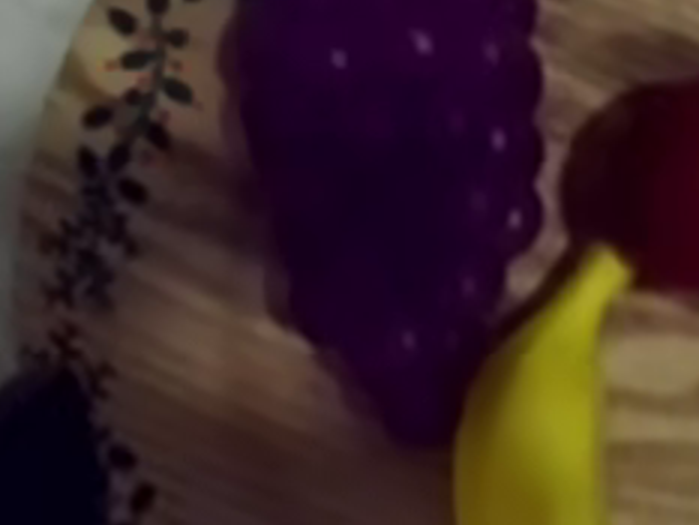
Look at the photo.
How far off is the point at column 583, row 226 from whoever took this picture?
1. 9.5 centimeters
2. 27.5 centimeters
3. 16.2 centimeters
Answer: 2. 27.5 centimeters
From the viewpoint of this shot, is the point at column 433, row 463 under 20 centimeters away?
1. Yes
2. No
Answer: 2. No
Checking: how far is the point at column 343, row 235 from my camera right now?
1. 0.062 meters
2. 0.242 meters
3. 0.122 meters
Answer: 2. 0.242 meters
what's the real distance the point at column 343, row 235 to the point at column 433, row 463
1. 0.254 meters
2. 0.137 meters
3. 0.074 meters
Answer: 3. 0.074 meters
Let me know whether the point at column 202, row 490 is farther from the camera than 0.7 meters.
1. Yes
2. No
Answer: 2. No
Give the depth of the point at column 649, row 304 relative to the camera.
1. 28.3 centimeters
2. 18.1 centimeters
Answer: 1. 28.3 centimeters
